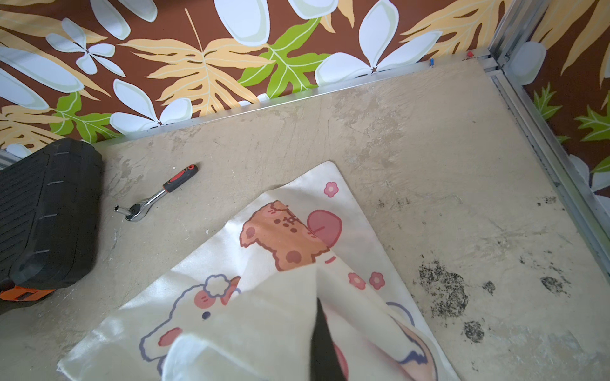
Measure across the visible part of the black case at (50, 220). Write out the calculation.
Actual size: about 26.3 cm
Endpoints: (50, 143), (50, 289)
Size in the image = 289 - 143 = 146 px
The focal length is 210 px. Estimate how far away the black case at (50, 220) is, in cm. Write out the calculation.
Distance = focal length * actual size / size in the image = 210 * 26.3 / 146 = 37.8 cm
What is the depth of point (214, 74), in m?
0.420
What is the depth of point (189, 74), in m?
0.417
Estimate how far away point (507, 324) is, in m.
0.225
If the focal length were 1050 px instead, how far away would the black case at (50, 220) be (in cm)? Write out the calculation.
Distance = focal length * actual size / size in the image = 1050 * 26.3 / 146 = 189.1 cm
